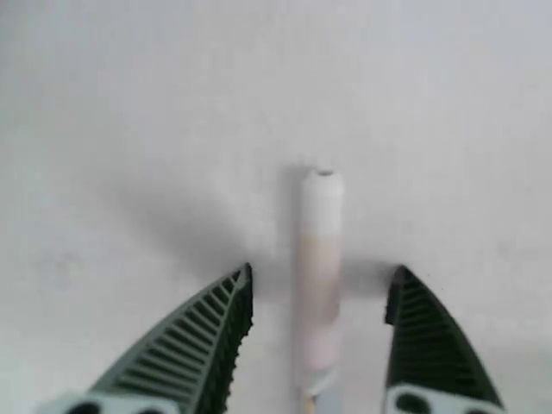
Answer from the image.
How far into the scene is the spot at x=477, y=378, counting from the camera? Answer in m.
Depth: 0.082 metres.
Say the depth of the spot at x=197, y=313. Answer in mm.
Estimated at 104 millimetres.
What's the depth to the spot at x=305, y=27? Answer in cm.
I'd say 10.6 centimetres.
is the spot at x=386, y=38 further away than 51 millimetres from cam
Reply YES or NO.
YES.
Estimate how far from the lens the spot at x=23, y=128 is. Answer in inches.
About 4.5 inches from the camera.
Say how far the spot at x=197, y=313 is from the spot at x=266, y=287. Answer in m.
Estimated: 0.039 metres.
